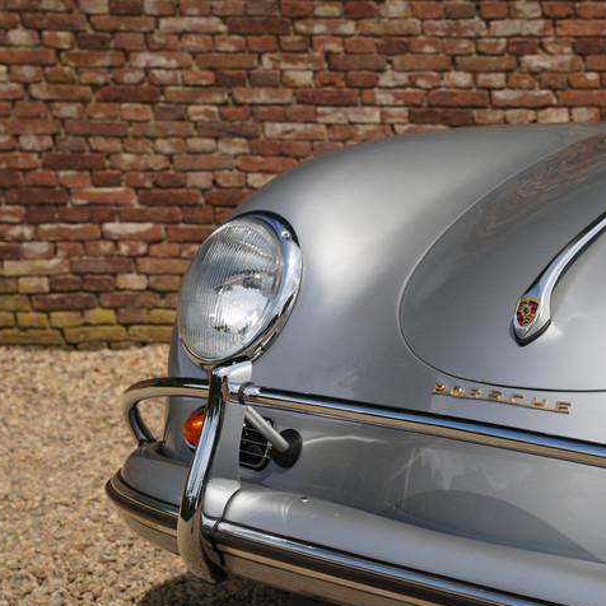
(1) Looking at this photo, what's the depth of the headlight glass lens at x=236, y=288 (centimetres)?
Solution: 201.6 centimetres
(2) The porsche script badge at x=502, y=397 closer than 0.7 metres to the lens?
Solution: no
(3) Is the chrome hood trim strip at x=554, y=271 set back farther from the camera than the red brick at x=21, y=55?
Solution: no
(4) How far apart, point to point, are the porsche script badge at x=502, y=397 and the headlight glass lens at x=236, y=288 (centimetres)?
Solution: 42.6 centimetres
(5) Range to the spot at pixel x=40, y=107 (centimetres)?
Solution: 435.1 centimetres
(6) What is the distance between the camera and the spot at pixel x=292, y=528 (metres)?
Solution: 1.778 metres
